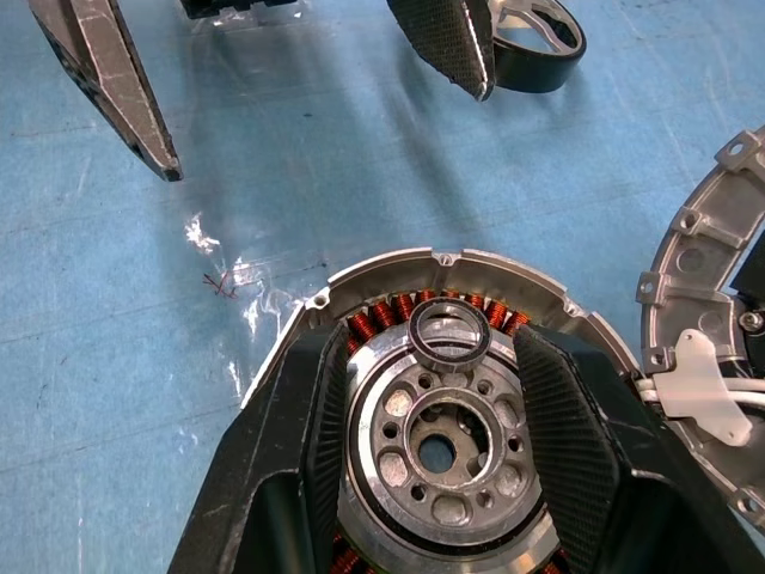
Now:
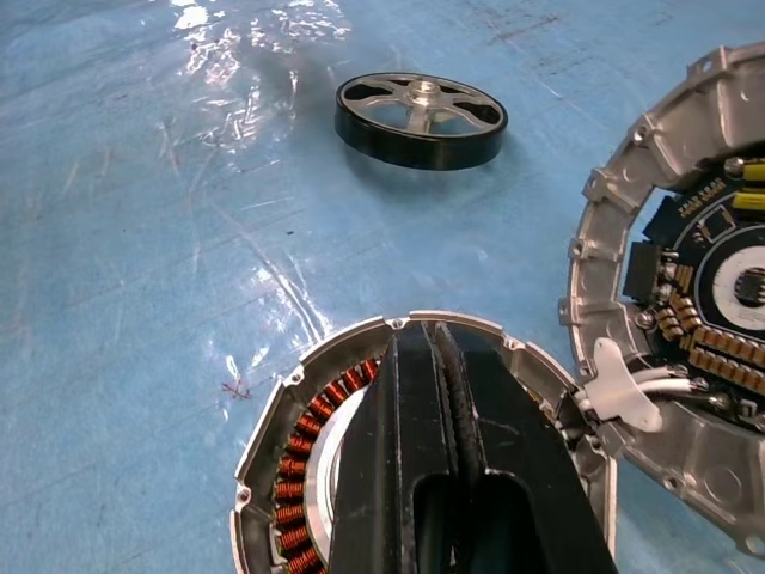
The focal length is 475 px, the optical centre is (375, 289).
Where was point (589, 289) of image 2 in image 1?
[686, 271]
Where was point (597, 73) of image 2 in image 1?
[681, 21]
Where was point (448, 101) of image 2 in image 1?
[527, 5]
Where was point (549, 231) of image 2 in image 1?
[598, 187]
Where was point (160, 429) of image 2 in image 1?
[124, 312]
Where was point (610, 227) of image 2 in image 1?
[739, 206]
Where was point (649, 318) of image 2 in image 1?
[759, 321]
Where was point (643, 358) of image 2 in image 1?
[738, 362]
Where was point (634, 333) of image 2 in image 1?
[735, 333]
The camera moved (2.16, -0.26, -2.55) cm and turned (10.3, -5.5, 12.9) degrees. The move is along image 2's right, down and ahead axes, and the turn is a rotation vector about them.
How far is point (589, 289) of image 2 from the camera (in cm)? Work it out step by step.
In image 1: (686, 271)
Lens distortion: small
Without the rotation = (686, 271) rotated by (-10.3, 5.5, -12.9) degrees = (751, 278)
Shift in x = 751 - 589 = 162 px
Pixels from centre = 751 - 375 = 376 px
Depth = (focal length * move right - pixels from centre * move ahead) / shift = (475 * 2.16 - 376 * (-2.55)) / 162 = (1026 - (-958.8)) / 162 = 1984.8 / 162 = 12.3 cm
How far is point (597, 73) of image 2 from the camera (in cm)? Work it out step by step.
In image 1: (681, 21)
Lens distortion: small
Without the rotation = (681, 21) rotated by (-10.3, 5.5, -12.9) degrees = (659, 50)
Shift in x = 659 - 597 = 62 px
Pixels from centre = 659 - 375 = 284 px
Depth = (focal length * move right - pixels from centre * move ahead) / shift = (475 * 2.16 - 284 * (-2.55)) / 62 = (1026 - (-724.2)) / 62 = 1750.2 / 62 = 28.2 cm
